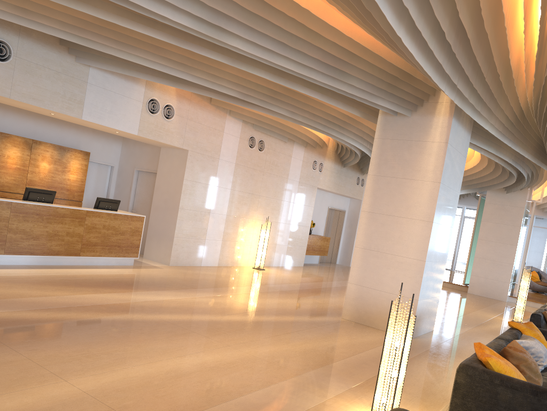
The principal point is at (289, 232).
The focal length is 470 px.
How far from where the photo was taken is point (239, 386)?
4.30m

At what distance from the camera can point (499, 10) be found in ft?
17.6

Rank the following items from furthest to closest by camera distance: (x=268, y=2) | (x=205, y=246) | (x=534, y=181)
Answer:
(x=534, y=181) > (x=205, y=246) > (x=268, y=2)

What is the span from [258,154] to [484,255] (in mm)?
8658

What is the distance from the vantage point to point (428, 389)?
5.16 metres

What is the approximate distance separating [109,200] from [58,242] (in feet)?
4.74

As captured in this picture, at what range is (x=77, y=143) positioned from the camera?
1103 centimetres

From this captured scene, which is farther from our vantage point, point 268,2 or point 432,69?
point 432,69

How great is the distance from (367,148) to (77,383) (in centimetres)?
999

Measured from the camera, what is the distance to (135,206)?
38.6 ft

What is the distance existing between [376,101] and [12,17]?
5219 mm

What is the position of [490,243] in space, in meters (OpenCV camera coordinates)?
(6.74, 0.35, 15.91)

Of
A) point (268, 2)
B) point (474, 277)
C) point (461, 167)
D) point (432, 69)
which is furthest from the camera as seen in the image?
point (474, 277)

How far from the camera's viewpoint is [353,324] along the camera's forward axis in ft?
25.8

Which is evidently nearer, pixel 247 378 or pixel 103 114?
pixel 247 378

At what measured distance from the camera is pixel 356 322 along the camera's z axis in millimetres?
7984

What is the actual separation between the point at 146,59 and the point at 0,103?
13.6 feet

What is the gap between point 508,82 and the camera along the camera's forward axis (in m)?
6.73

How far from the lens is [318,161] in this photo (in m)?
15.1

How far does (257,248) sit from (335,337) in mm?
6239

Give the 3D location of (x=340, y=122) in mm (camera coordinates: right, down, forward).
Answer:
(1088, -2362, 10181)

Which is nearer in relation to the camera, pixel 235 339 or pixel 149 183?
pixel 235 339

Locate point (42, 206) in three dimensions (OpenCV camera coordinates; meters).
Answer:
(-4.16, -0.44, 7.96)
